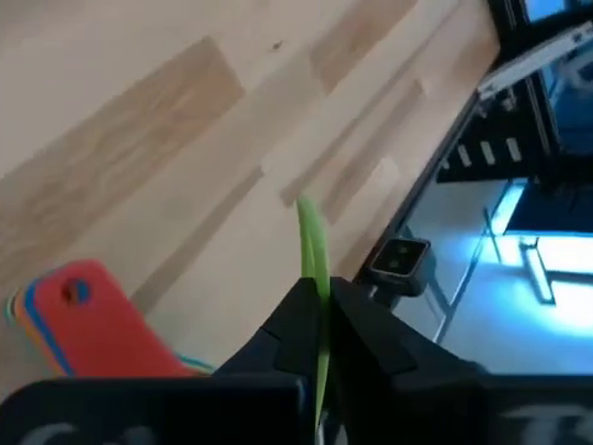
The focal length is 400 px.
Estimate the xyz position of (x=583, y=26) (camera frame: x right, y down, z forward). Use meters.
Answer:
(0.364, -0.248, 0.516)

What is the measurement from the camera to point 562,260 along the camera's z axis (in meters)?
3.085

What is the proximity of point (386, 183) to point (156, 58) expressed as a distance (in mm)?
258

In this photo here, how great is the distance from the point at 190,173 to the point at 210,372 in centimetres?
13.6

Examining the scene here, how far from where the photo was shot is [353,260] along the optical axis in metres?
0.382

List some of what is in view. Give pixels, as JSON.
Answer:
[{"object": "cup", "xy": [314, 247]}]

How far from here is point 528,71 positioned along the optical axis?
1.795 ft

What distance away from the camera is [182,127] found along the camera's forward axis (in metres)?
0.257

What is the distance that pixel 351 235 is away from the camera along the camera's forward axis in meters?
0.381

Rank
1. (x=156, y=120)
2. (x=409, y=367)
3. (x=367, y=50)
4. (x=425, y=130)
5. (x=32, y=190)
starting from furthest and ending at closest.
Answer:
(x=425, y=130)
(x=367, y=50)
(x=156, y=120)
(x=32, y=190)
(x=409, y=367)

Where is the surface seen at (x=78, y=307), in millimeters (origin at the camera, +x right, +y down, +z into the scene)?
(-91, 35, 163)

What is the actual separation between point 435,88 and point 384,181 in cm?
15.6

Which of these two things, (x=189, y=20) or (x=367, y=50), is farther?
(x=367, y=50)

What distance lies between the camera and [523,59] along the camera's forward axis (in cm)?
55.2

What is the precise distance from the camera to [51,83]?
0.200 metres

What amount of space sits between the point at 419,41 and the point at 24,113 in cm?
41.2

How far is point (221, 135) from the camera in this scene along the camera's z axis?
27.9 cm

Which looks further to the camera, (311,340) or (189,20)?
(189,20)
